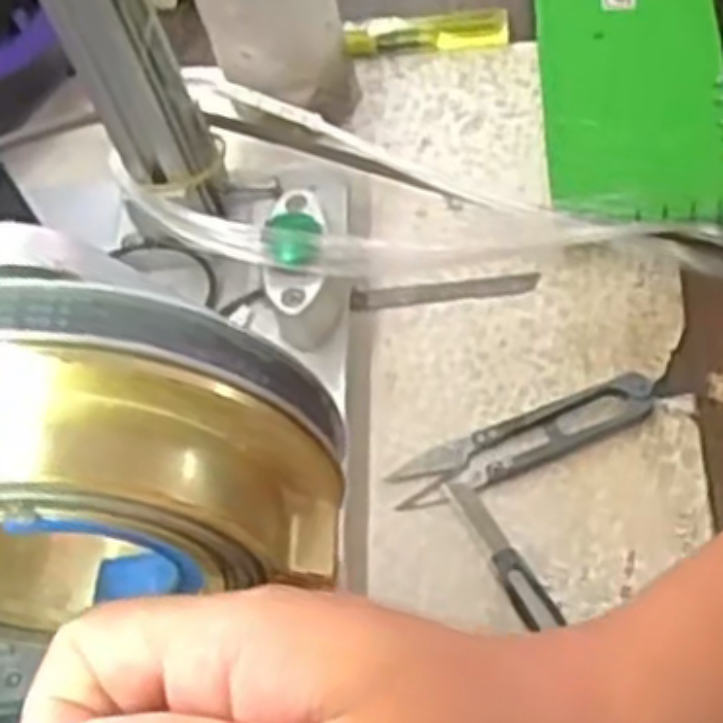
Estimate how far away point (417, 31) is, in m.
0.56
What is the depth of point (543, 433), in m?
0.45
